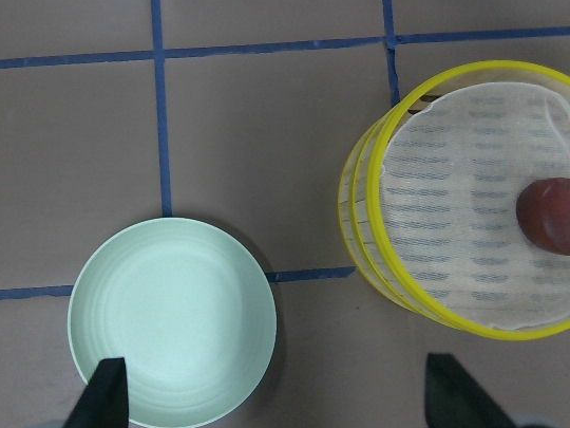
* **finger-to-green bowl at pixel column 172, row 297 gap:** 14 inches
